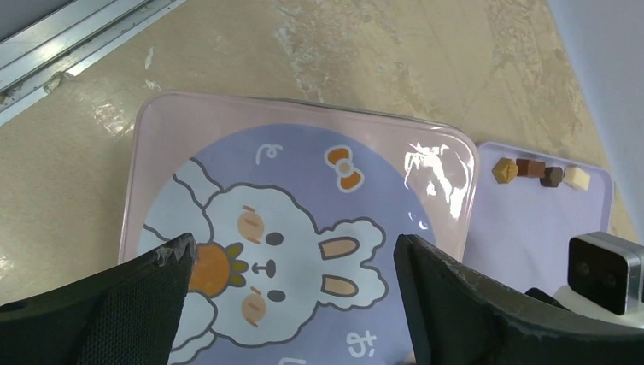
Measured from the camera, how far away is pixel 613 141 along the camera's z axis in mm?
525

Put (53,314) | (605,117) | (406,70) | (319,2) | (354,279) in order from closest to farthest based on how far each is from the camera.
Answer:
(53,314), (354,279), (319,2), (406,70), (605,117)

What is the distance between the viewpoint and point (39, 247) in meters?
0.22

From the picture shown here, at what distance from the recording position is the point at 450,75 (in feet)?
1.22

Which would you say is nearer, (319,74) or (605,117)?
(319,74)

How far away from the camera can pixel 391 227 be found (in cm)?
19.4

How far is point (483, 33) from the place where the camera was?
389 millimetres

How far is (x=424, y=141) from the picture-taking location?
7.62 inches

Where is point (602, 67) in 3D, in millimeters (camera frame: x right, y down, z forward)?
(364, -150, 470)

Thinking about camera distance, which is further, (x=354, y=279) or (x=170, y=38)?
(x=170, y=38)

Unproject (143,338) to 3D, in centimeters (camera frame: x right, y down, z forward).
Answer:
(-5.1, 4.5, 10.5)

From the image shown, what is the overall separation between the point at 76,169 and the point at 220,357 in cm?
14.6

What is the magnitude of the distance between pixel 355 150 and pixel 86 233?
0.18 m

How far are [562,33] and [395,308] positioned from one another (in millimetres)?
450

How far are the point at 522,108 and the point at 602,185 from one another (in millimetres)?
209

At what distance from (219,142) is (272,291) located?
83mm

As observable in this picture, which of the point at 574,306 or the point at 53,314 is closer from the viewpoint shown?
the point at 53,314

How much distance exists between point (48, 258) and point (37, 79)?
0.11 meters

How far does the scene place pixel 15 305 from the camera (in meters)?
0.08

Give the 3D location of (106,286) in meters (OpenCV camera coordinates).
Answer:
(-0.053, 0.025, 0.089)

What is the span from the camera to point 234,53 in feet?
0.88

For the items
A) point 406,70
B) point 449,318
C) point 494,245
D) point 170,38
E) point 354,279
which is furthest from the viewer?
point 494,245

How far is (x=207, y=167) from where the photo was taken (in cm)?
18.7
